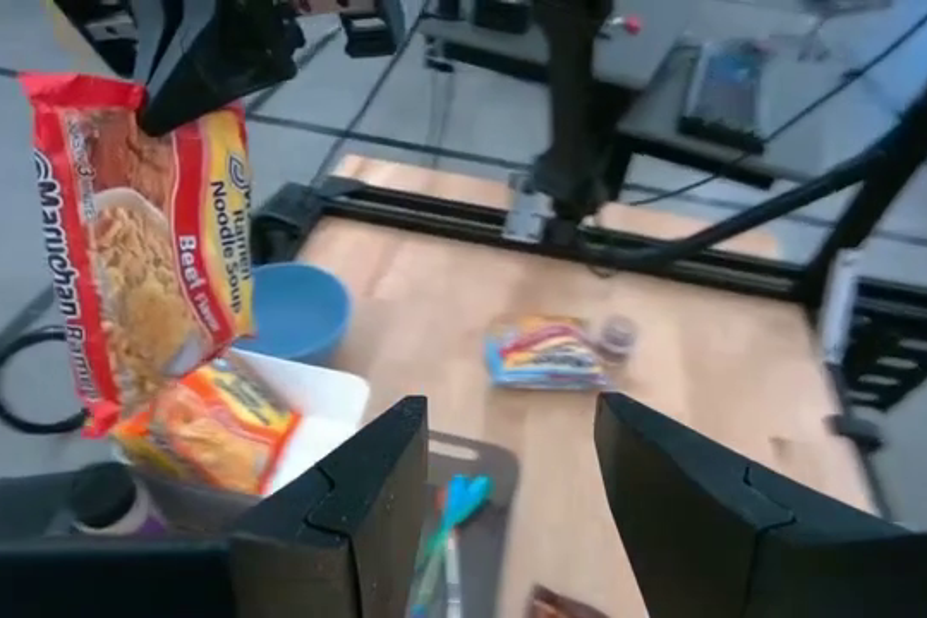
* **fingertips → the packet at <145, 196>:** 8.1 in
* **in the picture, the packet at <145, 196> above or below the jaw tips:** above
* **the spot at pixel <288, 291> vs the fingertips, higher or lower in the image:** higher
